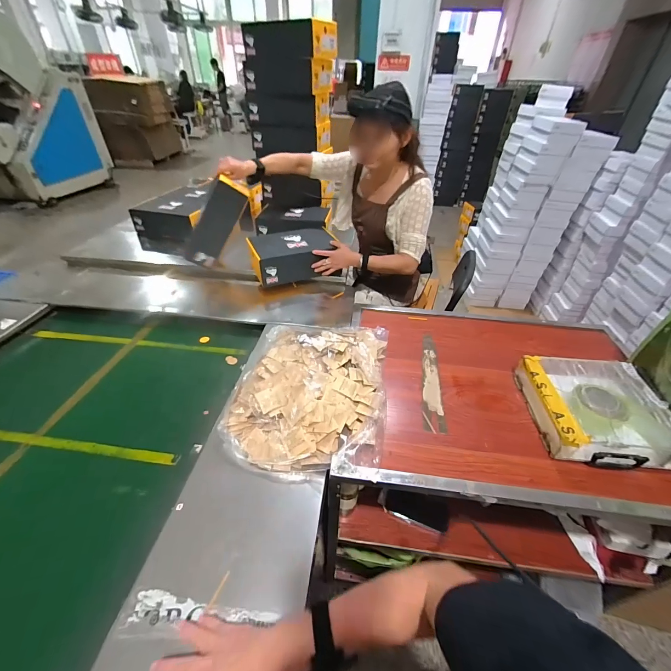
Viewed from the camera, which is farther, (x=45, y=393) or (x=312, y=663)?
(x=45, y=393)

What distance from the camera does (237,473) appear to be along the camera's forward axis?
64.0 cm

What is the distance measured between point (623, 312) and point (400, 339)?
1331 mm

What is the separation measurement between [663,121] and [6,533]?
2.637 meters

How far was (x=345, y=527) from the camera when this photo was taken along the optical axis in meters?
0.869

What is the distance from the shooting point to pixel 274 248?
1153 mm

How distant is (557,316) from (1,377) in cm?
279.9

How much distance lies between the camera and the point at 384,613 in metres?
0.371

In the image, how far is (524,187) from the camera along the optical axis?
6.322 ft

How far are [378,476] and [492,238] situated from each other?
208.9cm

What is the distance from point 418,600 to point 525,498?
13.96 inches

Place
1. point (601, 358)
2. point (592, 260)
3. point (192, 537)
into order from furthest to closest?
point (592, 260), point (601, 358), point (192, 537)

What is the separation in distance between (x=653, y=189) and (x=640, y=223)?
0.498ft

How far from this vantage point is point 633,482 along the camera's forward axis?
2.043 ft

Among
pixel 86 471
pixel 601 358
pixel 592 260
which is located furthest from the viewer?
pixel 592 260

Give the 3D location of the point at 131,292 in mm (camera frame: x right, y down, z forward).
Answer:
(-831, -175, 1293)

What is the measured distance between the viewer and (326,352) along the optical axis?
0.814 metres

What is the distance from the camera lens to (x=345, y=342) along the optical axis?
0.841 meters

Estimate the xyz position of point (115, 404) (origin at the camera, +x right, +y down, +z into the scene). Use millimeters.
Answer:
(-566, 177, 819)

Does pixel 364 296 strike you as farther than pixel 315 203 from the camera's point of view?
No

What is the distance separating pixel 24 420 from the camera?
1012 mm

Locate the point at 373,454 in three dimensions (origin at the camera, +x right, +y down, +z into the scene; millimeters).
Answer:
(76, 239, 641)

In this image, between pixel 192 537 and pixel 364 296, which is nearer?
pixel 192 537
